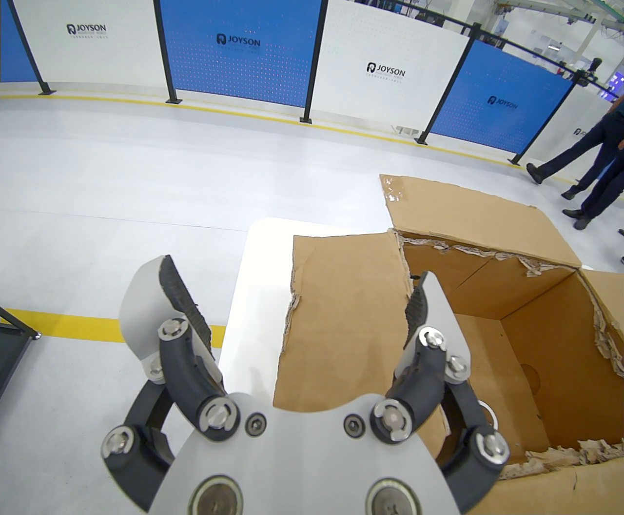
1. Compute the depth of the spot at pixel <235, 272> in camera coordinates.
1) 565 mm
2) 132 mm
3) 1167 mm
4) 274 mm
3
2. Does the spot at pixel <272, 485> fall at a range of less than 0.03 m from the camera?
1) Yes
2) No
2
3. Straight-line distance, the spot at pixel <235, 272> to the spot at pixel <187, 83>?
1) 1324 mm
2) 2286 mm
2
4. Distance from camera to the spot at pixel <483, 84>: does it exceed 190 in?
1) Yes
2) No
2
